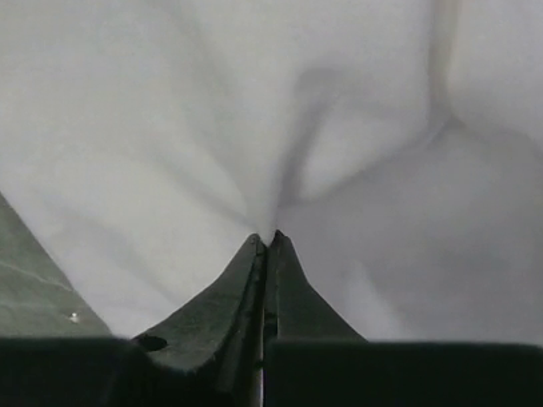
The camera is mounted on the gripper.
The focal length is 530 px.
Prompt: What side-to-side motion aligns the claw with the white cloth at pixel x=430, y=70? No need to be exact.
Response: Right: 4 centimetres.

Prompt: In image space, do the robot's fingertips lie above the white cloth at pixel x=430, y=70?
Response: No.

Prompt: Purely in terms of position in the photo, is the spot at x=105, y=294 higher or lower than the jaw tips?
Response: Lower.

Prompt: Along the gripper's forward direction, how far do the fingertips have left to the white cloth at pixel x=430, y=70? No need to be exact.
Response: 2 centimetres.

